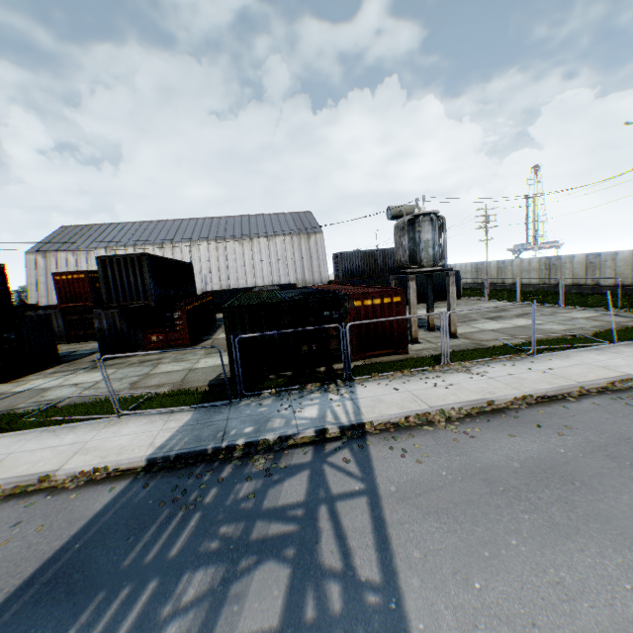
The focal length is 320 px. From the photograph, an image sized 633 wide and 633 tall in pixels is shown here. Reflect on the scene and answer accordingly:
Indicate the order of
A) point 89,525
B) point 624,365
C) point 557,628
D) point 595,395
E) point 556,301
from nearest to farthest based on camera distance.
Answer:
point 557,628 → point 89,525 → point 595,395 → point 624,365 → point 556,301

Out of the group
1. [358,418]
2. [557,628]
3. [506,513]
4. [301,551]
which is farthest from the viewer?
[358,418]

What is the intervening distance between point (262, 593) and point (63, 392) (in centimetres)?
1351

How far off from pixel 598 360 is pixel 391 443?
363 inches

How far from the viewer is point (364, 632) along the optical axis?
3680mm

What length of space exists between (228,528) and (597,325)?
19.7 m

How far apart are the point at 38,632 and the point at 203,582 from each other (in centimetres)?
199

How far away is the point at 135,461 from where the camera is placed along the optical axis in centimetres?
752

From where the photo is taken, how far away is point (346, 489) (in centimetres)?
613

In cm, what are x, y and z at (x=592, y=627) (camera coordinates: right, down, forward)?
(308, 346, 352)

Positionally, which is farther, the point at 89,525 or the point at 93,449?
the point at 93,449

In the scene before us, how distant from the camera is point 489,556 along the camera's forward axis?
4477 millimetres

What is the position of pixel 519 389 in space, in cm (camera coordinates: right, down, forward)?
(610, 218, 949)

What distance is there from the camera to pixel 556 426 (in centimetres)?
764

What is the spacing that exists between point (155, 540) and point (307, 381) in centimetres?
728

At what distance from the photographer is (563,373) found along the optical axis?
1041 centimetres

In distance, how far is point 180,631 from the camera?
3869 mm

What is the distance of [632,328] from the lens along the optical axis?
15.2 m

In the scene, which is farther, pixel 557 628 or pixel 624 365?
pixel 624 365

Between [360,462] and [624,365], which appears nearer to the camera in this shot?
[360,462]

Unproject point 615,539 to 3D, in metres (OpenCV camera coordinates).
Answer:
(4.31, 3.21, 4.56)

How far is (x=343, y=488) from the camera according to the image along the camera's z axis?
6164 millimetres

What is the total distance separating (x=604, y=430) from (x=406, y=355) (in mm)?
7402
